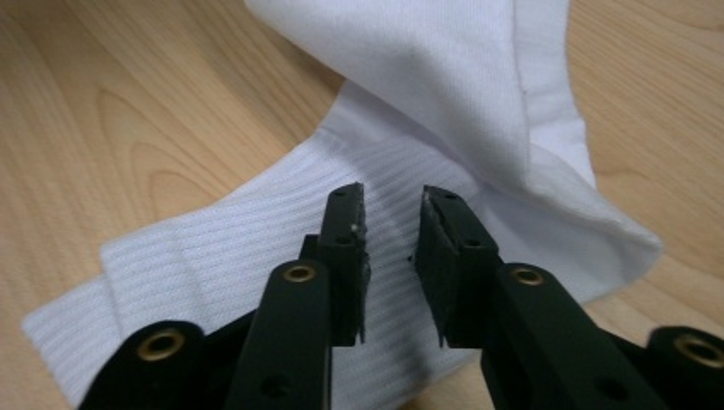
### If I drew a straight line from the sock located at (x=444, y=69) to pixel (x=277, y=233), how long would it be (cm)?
6.8 cm

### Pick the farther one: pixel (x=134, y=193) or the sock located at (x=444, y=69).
Pixel (x=134, y=193)

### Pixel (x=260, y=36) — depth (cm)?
15.4 cm

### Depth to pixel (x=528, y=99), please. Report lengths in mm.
141 mm

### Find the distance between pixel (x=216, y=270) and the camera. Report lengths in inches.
4.3 in

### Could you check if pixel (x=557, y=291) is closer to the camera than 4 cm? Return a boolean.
False

